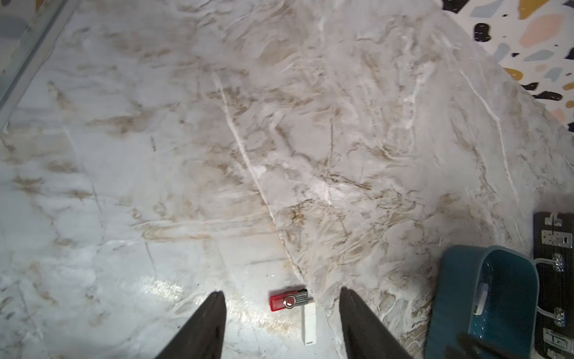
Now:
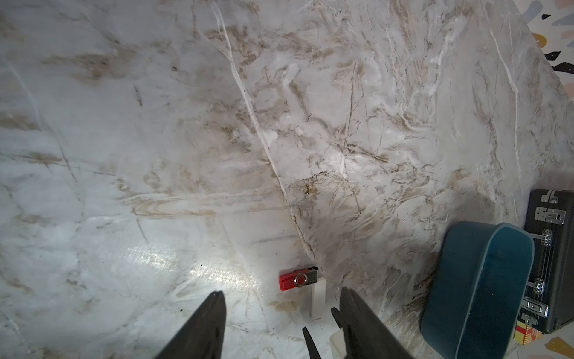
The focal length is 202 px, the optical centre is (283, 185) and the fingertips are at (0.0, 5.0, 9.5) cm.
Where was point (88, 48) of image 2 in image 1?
[119, 112]
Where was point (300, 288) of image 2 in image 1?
[291, 310]
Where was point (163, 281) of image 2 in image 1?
[164, 299]
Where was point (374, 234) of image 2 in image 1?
[363, 258]
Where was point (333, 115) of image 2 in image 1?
[315, 150]
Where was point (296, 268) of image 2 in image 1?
[286, 290]
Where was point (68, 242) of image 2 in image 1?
[90, 261]
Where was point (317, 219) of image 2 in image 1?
[304, 243]
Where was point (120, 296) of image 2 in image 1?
[126, 311]
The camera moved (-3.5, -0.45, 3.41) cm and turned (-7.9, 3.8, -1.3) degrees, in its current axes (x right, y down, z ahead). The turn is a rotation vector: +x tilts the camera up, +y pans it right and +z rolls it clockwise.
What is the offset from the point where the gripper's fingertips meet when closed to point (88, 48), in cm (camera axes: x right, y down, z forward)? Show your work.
In image 1: (119, 112)
Lens distortion: small, but non-square pixels can throw off triangulation
Depth by eye ~ 17.3 cm
Right of the camera ~ -16.8 cm
Down from the camera ~ -11.1 cm
From the fingertips = (right, down, depth) - fingertips = (-16.8, -11.1, 17.3) - (0.0, 5.0, 9.5) = (-16.8, -16.1, 7.8) cm
Between the fingers? no
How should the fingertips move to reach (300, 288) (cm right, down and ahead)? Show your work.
In image 1: (291, 310)
Lens distortion: small
Without the rotation = (291, 310) rotated by (7.9, -3.8, 1.3) degrees = (275, 274)
Shift in x = 275 - 300 = -25 px
Pixels from centre = 275 - 283 = -8 px
Depth = (focal length * move right - pixels from centre * move ahead) / shift = (202 * (-3.5) - (-8) * 3.41) / (-25) = (-707 - (-27.28)) / (-25) = -679.72 / (-25) = 27.2 cm
Right of the camera ~ 2.3 cm
Down from the camera ~ 12.9 cm
From the fingertips = (right, down, depth) - fingertips = (2.3, 12.9, 27.2) - (0.0, 5.0, 9.5) = (2.3, 7.9, 17.7) cm
Between the fingers? no
